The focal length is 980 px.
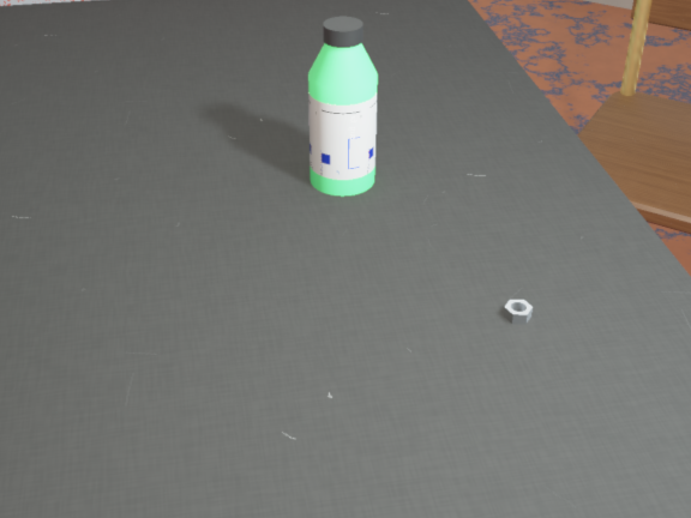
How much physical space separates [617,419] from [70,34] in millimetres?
739

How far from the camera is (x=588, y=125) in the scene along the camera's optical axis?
1810 millimetres

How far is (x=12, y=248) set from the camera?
72.0cm

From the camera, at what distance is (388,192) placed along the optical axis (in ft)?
2.583

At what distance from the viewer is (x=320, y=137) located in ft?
2.488

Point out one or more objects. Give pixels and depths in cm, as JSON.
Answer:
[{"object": "nut", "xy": [517, 311], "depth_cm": 66.2}, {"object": "bottle", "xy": [342, 110], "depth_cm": 73.9}]

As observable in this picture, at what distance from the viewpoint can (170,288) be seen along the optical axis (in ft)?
2.236

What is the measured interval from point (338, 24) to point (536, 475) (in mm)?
363

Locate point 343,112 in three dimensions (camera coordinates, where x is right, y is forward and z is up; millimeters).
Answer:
(-1, 739, 112)

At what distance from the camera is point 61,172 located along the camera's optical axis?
811mm

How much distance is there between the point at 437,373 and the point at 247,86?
1.436 feet

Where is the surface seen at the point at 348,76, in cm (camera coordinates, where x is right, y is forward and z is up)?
(0.2, 72.7, 13.7)

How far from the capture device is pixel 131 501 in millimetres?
527

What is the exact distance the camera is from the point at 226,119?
35.03 inches
